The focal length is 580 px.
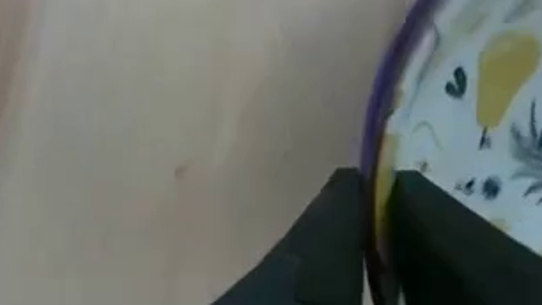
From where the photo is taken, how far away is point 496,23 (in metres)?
0.116

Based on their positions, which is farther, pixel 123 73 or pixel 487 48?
pixel 123 73

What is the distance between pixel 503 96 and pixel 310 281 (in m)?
0.078

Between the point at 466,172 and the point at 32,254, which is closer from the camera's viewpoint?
the point at 466,172

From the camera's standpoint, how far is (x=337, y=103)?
15.1cm

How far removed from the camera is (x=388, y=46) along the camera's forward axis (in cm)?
14.8

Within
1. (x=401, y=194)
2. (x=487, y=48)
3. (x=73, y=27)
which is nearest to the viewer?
(x=401, y=194)

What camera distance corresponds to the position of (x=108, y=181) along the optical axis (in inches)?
5.84

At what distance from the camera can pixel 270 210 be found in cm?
15.2

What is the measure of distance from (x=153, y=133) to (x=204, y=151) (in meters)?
0.014

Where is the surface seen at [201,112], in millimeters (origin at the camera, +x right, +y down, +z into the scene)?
(-17, -10, 148)

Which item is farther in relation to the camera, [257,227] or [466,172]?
[257,227]

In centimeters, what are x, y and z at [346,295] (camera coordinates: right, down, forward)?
(0.8, 1.5, 6.4)

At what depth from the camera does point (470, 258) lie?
7.0 cm

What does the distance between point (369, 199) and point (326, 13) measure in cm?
7.0

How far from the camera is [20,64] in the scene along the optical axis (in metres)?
0.144

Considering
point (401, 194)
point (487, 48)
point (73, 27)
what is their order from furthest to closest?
point (73, 27) > point (487, 48) > point (401, 194)

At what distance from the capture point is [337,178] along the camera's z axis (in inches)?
4.00

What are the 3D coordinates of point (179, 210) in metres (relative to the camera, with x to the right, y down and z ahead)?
(-0.023, 0.014, 0.150)

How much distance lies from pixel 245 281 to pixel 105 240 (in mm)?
90

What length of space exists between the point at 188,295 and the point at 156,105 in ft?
0.159

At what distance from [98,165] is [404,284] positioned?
8.5 cm

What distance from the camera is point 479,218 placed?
82 mm
